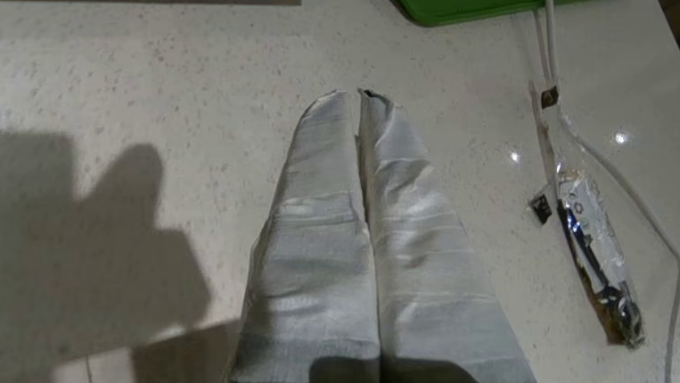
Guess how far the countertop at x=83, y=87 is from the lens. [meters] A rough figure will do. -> Its depth is about 0.34 meters.
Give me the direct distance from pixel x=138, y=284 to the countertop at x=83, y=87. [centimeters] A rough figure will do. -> It comes to 13 centimeters.
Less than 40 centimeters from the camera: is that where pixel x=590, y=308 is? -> no
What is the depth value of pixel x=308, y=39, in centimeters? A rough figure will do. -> That's 44 centimeters.
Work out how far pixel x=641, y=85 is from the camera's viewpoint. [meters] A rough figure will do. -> It's about 0.64 meters away.
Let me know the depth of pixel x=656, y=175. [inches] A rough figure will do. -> It's 24 inches away.
